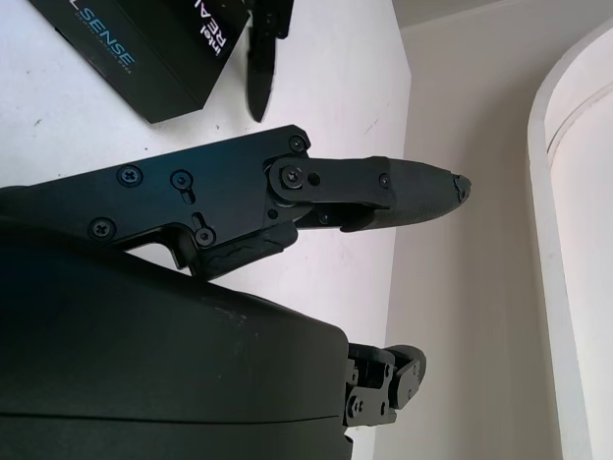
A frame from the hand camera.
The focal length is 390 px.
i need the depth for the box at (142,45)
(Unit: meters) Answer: 0.184 m
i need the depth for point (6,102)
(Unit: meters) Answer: 0.165 m
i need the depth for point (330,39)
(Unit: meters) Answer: 0.490 m
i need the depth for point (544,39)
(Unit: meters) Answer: 1.115 m
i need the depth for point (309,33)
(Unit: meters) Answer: 0.437 m
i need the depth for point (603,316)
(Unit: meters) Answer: 0.761 m
